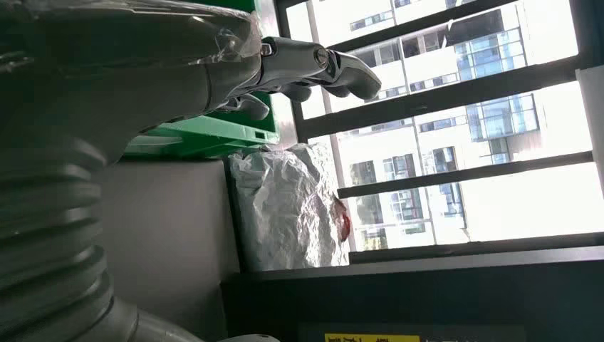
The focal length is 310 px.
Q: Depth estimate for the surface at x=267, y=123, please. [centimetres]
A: Approximately 35.0 cm.
